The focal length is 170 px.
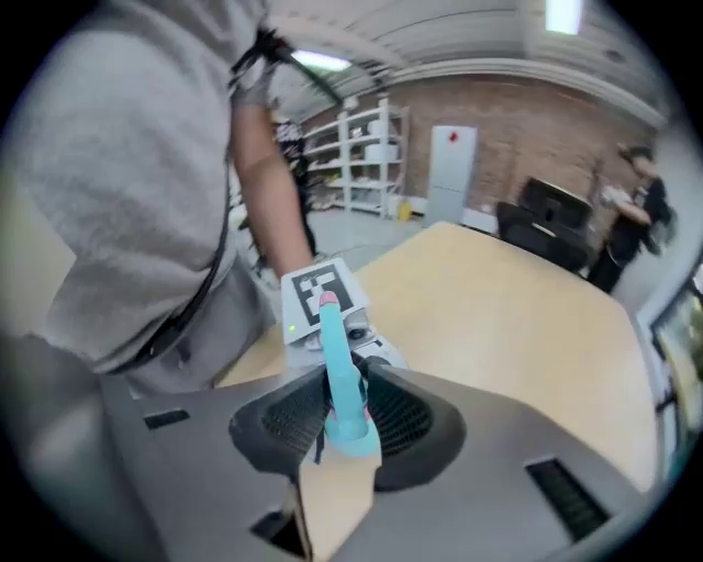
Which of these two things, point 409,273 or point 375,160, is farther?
point 375,160

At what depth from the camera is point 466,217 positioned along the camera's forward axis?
2.34 m

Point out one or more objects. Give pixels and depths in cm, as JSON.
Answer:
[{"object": "desk", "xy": [494, 296], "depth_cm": 33.5}]

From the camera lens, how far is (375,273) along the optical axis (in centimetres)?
44.1

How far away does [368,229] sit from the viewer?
2.72 m

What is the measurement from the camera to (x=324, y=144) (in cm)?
356.0

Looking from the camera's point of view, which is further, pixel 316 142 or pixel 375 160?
pixel 316 142

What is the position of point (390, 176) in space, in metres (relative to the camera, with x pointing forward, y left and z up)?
(2.877, -0.793, 2.162)

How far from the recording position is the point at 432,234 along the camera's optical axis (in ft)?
1.97

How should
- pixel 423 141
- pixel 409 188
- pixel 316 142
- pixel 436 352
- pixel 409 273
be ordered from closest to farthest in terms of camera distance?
pixel 436 352
pixel 409 273
pixel 423 141
pixel 409 188
pixel 316 142

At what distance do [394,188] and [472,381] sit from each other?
3299 mm

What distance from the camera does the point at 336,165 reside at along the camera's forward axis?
3123mm

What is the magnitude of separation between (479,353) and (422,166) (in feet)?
10.72

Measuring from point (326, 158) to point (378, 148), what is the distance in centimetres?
211.4

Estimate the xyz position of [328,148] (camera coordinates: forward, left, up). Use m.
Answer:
(3.174, 0.482, 3.160)

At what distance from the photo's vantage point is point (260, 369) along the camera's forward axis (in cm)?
26.6

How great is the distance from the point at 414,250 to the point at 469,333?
315 mm

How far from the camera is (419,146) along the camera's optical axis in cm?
223.7
